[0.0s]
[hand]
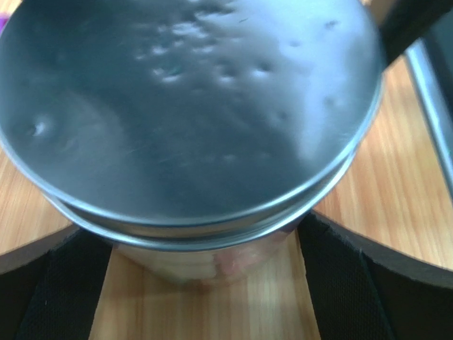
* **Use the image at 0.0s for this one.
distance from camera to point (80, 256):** 10.4cm
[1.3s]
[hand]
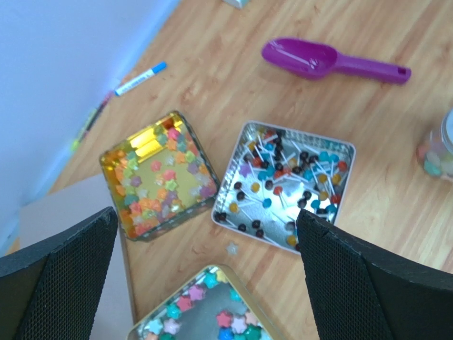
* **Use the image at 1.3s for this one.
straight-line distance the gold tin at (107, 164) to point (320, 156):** 38.4cm
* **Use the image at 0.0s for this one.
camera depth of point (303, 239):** 13.7cm
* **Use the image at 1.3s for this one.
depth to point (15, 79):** 49.0cm
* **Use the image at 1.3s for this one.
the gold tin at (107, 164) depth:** 57.9cm
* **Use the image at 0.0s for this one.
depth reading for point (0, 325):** 6.3cm
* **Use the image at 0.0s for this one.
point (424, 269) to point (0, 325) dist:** 10.0cm
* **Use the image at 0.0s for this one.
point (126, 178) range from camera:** 6.2cm
